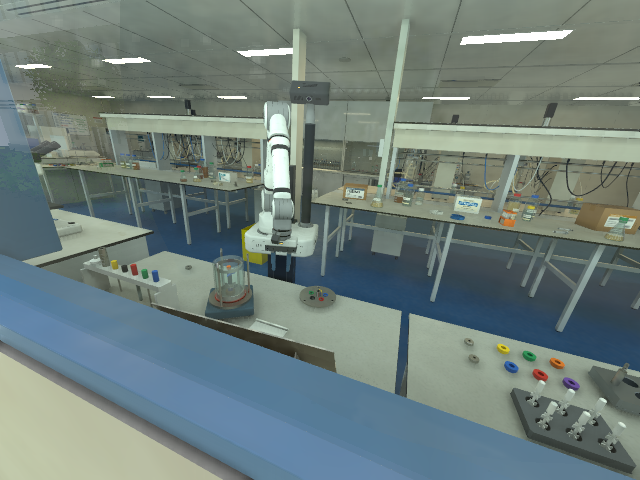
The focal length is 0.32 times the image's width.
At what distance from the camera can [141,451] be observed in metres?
0.276

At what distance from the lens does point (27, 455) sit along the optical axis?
0.494m

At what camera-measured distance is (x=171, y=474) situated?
26.7 cm

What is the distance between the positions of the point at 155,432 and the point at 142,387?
0.049 m

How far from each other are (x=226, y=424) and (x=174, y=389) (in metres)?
0.075

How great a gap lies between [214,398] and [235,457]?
0.187 feet

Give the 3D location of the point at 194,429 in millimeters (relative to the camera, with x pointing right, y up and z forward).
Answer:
(-122, -183, 238)

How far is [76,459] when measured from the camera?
1.243 feet

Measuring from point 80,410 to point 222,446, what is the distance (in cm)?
21.8

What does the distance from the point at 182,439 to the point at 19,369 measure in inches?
11.16

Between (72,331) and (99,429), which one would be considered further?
(72,331)

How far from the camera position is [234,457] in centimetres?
22.8

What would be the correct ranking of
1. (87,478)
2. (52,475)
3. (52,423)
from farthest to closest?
1. (52,475)
2. (87,478)
3. (52,423)

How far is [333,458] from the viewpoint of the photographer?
0.215m

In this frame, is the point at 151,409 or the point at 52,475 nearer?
the point at 151,409

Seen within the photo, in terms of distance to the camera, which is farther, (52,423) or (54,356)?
(52,423)

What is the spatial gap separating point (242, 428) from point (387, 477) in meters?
0.134

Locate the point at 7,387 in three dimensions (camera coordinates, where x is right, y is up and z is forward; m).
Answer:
(-0.492, -0.232, 0.387)

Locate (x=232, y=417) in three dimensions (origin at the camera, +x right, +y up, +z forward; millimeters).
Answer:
(-86, -175, 242)

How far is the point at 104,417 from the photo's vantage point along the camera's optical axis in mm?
283

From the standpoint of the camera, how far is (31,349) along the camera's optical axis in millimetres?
325

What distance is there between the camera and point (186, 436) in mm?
248

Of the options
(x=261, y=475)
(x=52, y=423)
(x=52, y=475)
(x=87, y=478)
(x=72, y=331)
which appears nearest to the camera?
(x=261, y=475)
